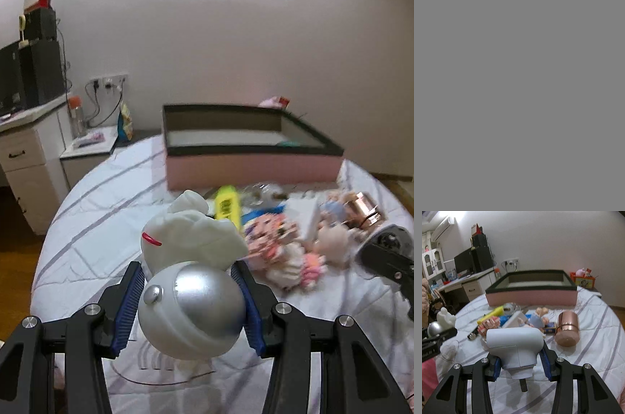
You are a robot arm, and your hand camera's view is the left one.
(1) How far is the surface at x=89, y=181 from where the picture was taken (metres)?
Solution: around 0.283 m
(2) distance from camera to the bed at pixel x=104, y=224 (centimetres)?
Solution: around 21.8 cm
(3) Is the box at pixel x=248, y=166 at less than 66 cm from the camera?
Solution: yes
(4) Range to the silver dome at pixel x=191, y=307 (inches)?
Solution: around 2.8 in
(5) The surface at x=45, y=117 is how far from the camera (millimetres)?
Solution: around 791 mm
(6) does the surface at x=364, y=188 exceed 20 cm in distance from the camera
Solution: yes
